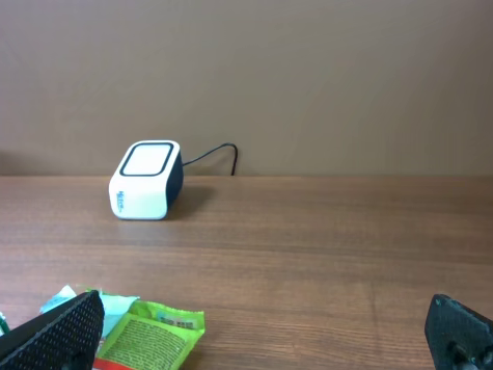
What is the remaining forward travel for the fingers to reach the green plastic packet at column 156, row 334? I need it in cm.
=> 12.2 cm.
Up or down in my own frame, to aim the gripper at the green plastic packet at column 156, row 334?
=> Down.
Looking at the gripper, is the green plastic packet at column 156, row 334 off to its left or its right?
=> Left.
